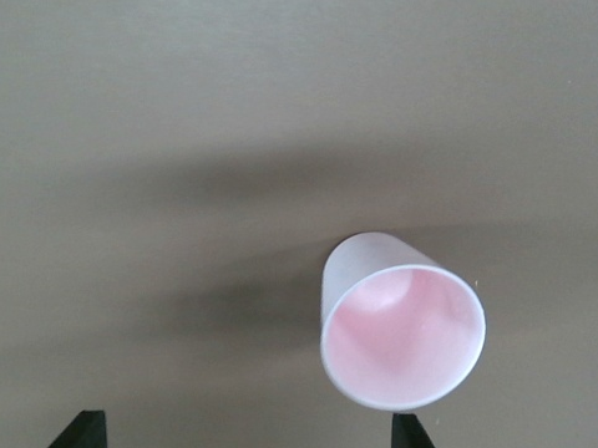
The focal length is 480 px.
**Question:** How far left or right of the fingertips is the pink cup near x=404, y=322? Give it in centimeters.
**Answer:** right by 8.4 cm

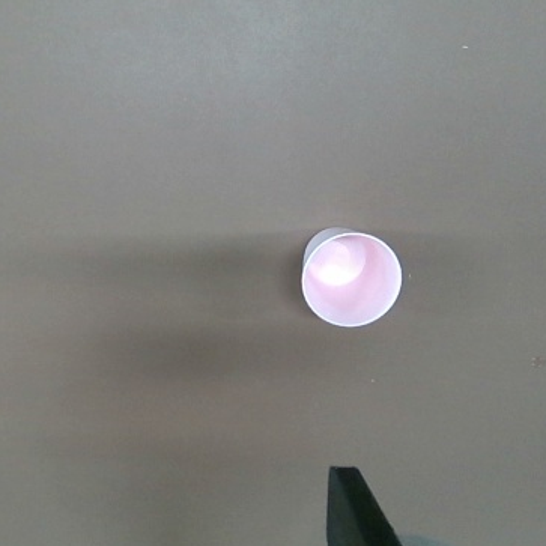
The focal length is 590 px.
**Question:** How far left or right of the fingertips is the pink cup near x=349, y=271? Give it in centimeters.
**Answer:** right by 15.0 cm

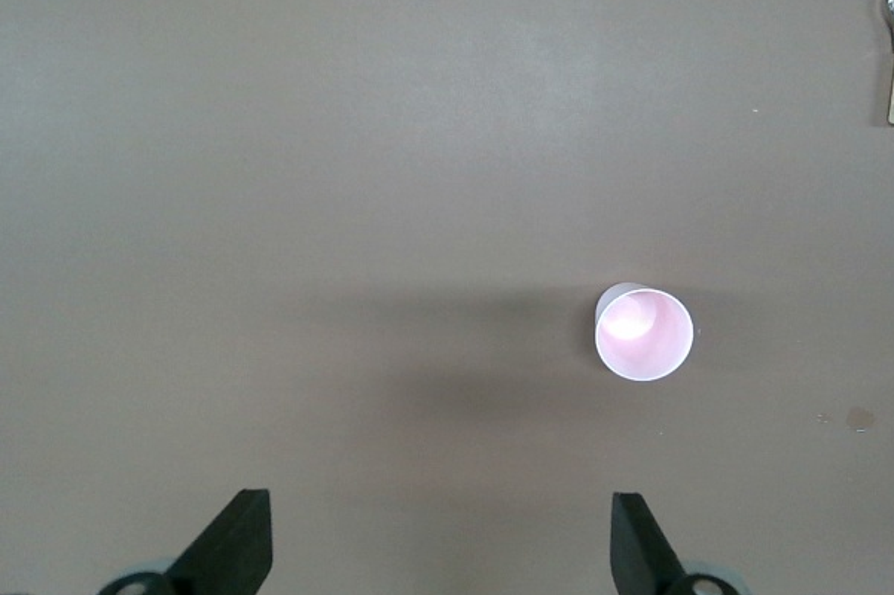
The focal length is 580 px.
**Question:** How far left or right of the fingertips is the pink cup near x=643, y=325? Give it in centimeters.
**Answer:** right by 16.0 cm

